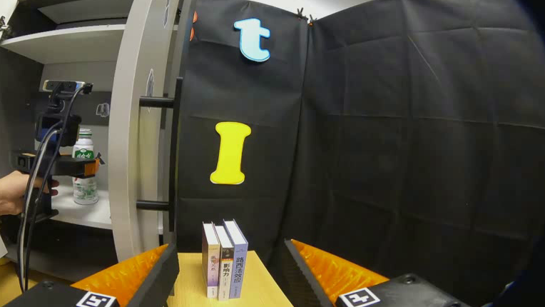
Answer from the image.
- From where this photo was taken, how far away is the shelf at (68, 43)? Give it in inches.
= 13
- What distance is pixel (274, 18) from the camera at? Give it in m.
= 1.11
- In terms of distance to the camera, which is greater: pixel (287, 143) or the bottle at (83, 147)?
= pixel (287, 143)
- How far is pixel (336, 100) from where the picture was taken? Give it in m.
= 1.02
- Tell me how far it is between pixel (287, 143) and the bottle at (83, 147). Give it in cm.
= 96
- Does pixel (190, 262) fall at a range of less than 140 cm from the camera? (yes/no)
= yes
